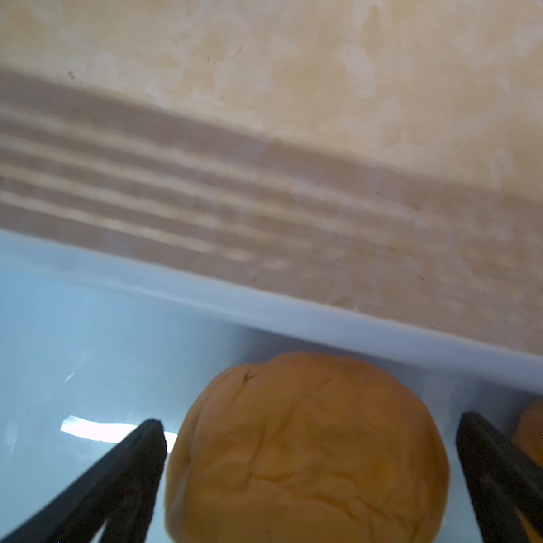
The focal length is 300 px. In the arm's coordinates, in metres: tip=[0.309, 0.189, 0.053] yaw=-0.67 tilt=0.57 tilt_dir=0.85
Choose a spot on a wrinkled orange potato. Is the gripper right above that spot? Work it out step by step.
Wrinkled orange potato: pixel (307, 470)
Going straight down, the gripper lands at: (313, 434)
Offset right in the image ≈ -0.002 m
Offset up in the image ≈ -0.004 m
Image right, in the arm's axes = (cos(yaw), sin(yaw)) = (cos(-0.67), sin(-0.67)) = (0.784, -0.621)
Image up, in the arm's axes = (-sin(yaw), cos(yaw)) = (0.621, 0.784)
Move = offset right * image right + offset up * image up = -0.002 * (0.784, -0.621) + (-0.004) * (0.621, 0.784) = (-0.004, -0.002) m
New position = tip + move = (0.309, 0.189) + (-0.004, -0.002) = (0.305, 0.187) m
Distance to move = sqrt((-0.004)^2 + (-0.002)^2) = 0.004 m
Lined up (within 0.02 m)? 0.004 < 0.02, so yes
